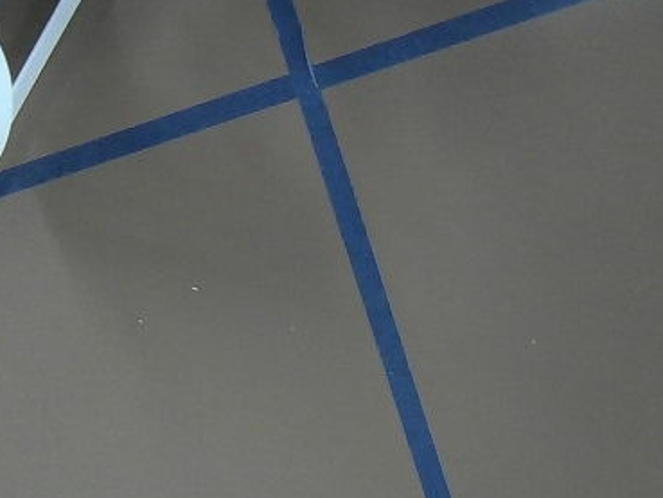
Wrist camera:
The depth at point column 642, row 63 is 33.9 centimeters.
Taking depth into account, point column 597, row 275 and point column 256, row 286 are 13.5 centimeters apart.
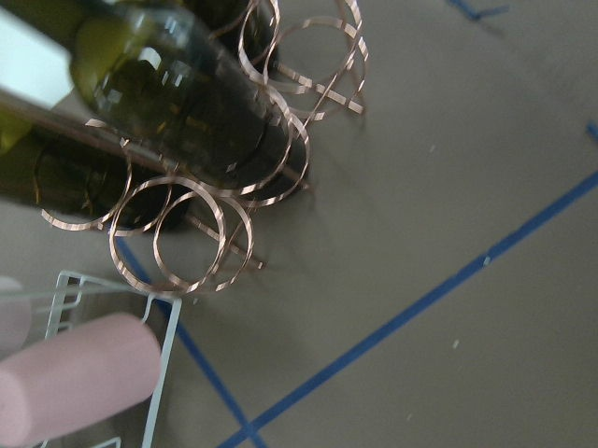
The depth at point column 528, row 419 is 34.7 centimeters.
Taking depth into account, point column 528, row 419 and point column 184, row 283 are 31.9 centimeters apart.
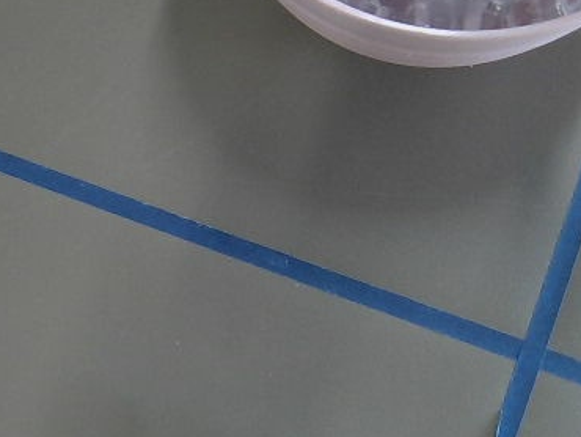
The depth at point column 336, row 324 is 33.1 centimeters.
Taking depth into account, point column 446, row 214 and point column 109, row 214 are 15.8 centimeters apart.
